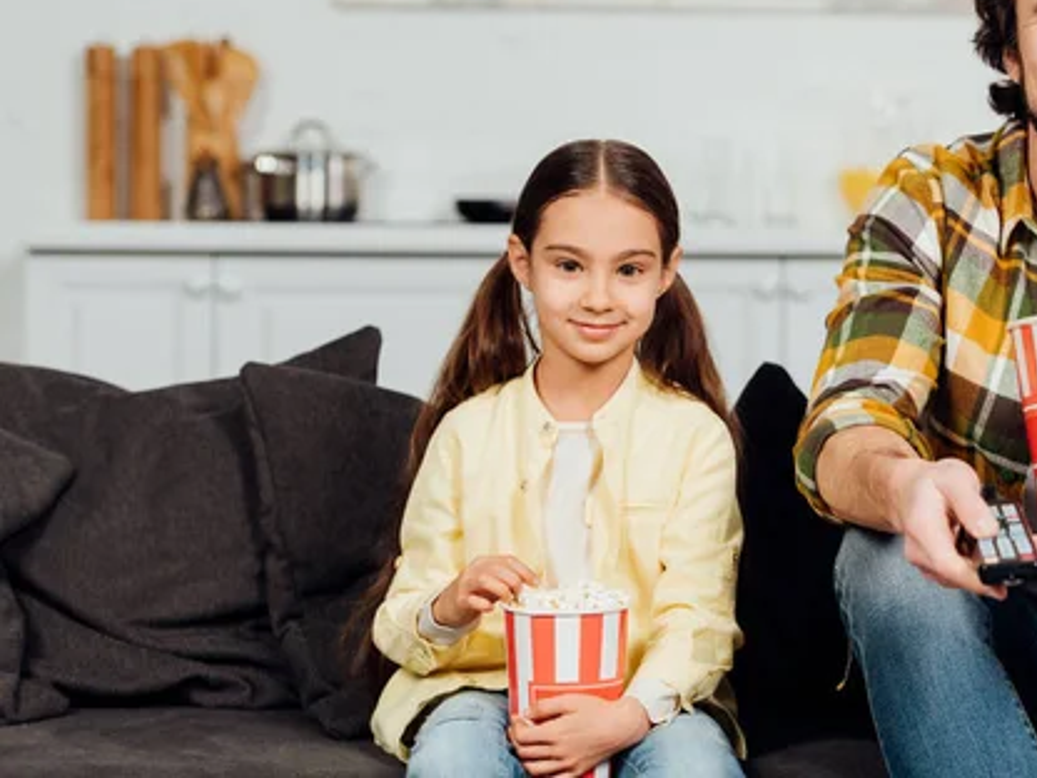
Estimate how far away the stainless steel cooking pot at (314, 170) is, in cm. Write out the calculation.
Endpoints: (245, 166), (368, 166)
Real span: about 25.6 cm
Span in pixels = 368 - 245 = 123 px
Focal length: about 2060 px
Distance = focal length * real span / span in pixels = 2060 * 25.6 / 123 = 428.7 cm
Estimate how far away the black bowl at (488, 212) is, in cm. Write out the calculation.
Endpoints: (454, 208), (514, 210)
Real span: about 12.1 cm
Span in pixels = sqrt((514 - 454)^2 + (210 - 208)^2) = 60 px
Distance = focal length * real span / span in pixels = 2060 * 12.1 / 60 = 415.4 cm
